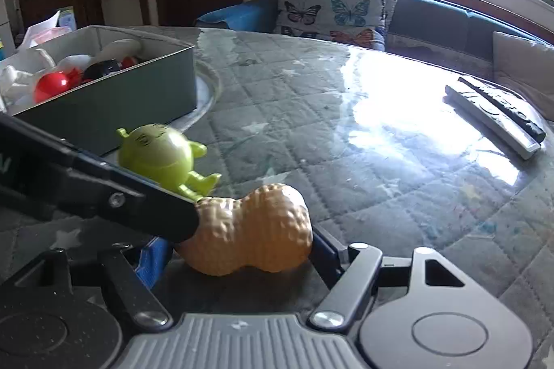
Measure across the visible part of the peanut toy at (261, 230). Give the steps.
Real span: about 5.7 cm
Edge pixels: (181, 242), (310, 223)
Span in the image = sqrt((310 - 181)^2 + (242 - 223)^2) = 130 px
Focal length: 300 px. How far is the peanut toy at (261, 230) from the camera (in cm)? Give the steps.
Distance from the camera = focal length * real span / span in the image = 300 * 5.7 / 130 = 13.2 cm
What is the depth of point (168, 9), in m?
2.387
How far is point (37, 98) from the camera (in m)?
0.289
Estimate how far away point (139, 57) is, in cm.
33.9
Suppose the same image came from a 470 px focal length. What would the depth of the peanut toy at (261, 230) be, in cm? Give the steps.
Distance from the camera = focal length * real span / span in the image = 470 * 5.7 / 130 = 20.6 cm
